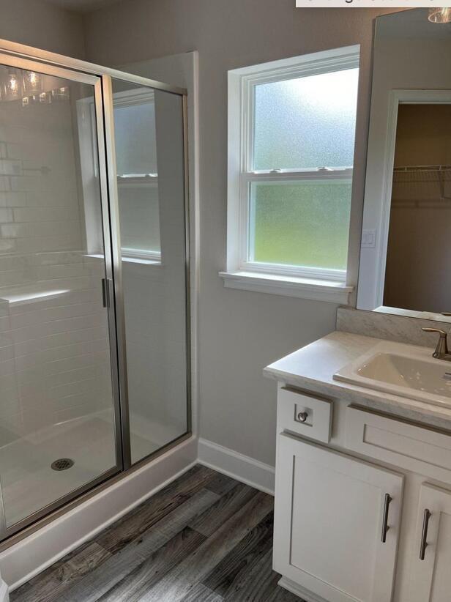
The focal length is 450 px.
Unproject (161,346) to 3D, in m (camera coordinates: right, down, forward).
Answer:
(-0.35, 0.25, 2.47)

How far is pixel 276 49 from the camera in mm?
1938

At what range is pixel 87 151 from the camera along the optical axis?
2.14m

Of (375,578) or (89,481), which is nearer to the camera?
(375,578)

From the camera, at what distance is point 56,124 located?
7.34 ft

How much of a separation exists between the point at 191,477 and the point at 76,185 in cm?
164

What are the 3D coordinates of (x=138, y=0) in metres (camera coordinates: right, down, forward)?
(-0.45, -1.55, 2.34)

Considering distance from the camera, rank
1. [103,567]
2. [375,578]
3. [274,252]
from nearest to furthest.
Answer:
[375,578] < [103,567] < [274,252]

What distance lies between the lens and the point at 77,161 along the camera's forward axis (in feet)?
7.25

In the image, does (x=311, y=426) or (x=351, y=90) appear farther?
(x=351, y=90)

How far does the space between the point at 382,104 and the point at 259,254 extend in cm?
89

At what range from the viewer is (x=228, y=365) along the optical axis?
239 centimetres

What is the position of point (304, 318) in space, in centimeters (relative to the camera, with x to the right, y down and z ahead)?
(36, 8, 207)

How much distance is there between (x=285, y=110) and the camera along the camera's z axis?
6.96 feet

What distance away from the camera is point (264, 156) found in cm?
222

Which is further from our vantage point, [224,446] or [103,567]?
[224,446]

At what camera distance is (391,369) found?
1654mm

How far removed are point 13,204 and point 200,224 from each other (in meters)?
0.92

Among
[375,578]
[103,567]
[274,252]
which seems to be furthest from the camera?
[274,252]

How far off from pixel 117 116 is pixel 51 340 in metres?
1.25

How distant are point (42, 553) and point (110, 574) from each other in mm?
296

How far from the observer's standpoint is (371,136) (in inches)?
69.4

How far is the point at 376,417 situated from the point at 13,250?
5.94 feet
